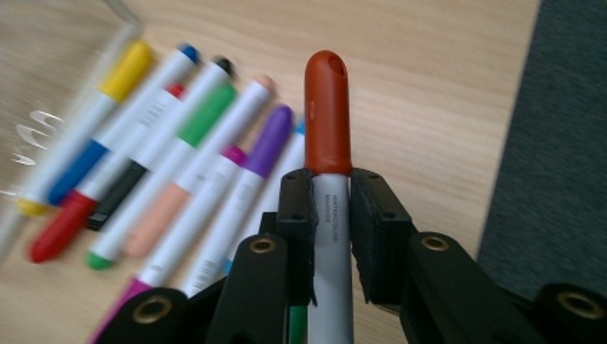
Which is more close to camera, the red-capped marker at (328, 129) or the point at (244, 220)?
The red-capped marker at (328, 129).
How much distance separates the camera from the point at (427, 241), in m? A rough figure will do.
0.07 m.
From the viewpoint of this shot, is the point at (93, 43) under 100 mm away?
No.
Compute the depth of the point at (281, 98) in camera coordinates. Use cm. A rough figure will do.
21 cm.
